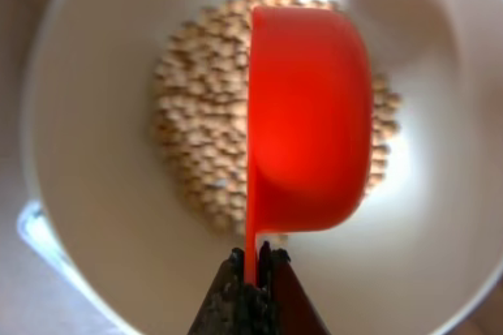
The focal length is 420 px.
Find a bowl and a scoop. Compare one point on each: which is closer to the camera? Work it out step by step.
Bowl: pixel (400, 269), depth ≈ 16.0 cm
Scoop: pixel (308, 125), depth ≈ 9.1 cm
Compare the depths: 9.1 < 16.0
Answer: scoop
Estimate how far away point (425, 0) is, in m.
0.136
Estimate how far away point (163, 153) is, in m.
0.202
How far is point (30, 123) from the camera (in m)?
0.147
